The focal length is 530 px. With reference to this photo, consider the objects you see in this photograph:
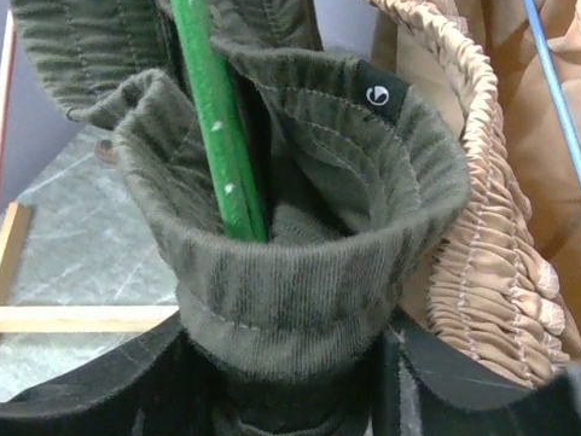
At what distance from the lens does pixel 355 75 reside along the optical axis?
0.108 meters

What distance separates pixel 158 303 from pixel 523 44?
43.1 cm

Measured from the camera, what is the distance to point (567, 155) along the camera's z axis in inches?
7.06

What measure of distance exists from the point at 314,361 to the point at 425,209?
1.29 inches

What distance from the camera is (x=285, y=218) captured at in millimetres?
118

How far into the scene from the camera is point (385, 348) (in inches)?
4.07

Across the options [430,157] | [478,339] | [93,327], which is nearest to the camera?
[430,157]

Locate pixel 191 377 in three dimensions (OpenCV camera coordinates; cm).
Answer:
(-2.1, 3.3, 10.9)

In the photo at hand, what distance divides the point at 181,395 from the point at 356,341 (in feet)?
0.121

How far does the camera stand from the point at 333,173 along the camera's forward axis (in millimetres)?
120

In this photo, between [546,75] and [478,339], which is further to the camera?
[546,75]

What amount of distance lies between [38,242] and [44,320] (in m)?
0.119

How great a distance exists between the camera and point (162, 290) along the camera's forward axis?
1.775 ft

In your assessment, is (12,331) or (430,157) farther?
(12,331)

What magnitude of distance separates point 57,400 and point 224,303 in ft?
0.093

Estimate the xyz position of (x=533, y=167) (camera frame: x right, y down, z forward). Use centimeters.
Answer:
(9.4, -2.0, 19.8)

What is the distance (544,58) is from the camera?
181mm

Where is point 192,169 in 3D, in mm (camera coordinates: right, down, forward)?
(-20, -10, 111)

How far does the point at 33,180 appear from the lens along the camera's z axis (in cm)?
63.9

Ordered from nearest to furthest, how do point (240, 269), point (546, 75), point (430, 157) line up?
1. point (240, 269)
2. point (430, 157)
3. point (546, 75)

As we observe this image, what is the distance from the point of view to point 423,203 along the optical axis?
0.100 meters

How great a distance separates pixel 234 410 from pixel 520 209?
9.6 cm

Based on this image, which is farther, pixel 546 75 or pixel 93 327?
pixel 93 327
